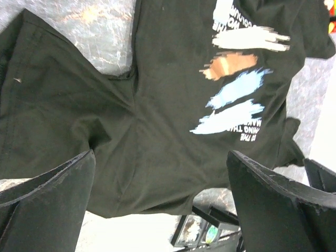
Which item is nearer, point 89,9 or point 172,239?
point 89,9

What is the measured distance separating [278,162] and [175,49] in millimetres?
452

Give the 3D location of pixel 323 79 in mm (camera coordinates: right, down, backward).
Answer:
(509, -151, -748)

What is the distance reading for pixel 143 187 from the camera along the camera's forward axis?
1.072 ft

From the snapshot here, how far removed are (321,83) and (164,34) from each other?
67.1 centimetres

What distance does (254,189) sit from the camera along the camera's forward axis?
0.105 m

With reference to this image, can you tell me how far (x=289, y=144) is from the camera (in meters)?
0.635

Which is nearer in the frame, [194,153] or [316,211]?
[316,211]

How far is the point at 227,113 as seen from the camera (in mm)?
434

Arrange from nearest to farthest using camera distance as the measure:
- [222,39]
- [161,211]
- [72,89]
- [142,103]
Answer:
[72,89] < [142,103] < [161,211] < [222,39]

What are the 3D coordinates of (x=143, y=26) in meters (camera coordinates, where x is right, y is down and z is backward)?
(-0.031, -0.123, -0.280)

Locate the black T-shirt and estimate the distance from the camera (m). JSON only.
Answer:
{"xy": [147, 105], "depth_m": 0.308}

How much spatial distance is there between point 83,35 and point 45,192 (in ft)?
0.675

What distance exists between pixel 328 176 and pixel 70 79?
520 millimetres

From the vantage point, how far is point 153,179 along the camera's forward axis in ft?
1.106

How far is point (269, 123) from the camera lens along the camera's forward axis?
0.550 m

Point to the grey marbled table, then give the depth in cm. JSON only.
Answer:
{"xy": [68, 26], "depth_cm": 23.1}

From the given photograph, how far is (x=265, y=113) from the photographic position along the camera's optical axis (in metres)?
0.522

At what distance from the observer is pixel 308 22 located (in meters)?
0.441
